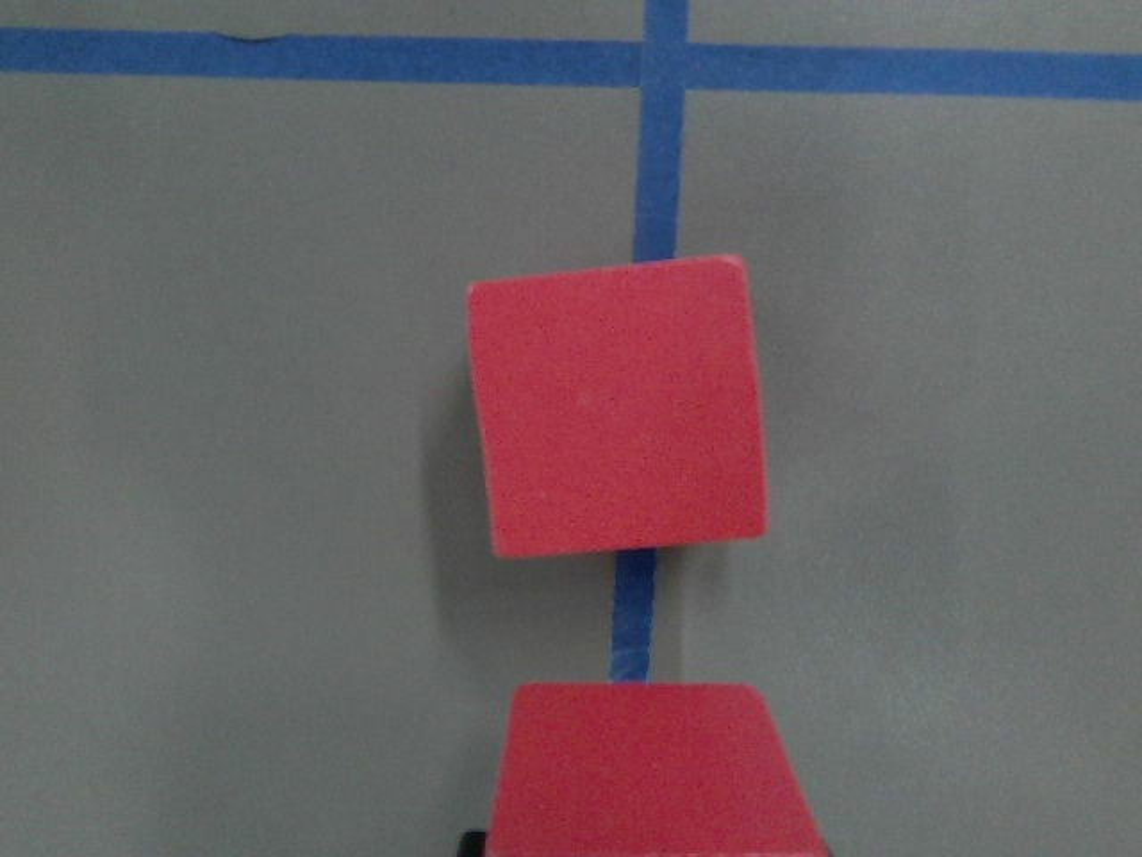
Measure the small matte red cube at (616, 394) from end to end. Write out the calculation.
True size ≈ 5.0 cm
Endpoints: (604, 269), (632, 548)
Apparent size = √((632 − 604)² + (548 − 269)²) = 280 px
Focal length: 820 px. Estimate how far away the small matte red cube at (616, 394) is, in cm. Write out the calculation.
Depth = focal length × true size / apparent size = 820 × 5.0 / 280 = 14.6 cm
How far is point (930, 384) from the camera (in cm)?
19.2
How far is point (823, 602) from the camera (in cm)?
19.9
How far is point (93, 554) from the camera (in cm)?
20.9
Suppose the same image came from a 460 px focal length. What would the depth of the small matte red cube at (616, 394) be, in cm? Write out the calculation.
Depth = focal length × true size / apparent size = 460 × 5.0 / 280 = 8.2 cm
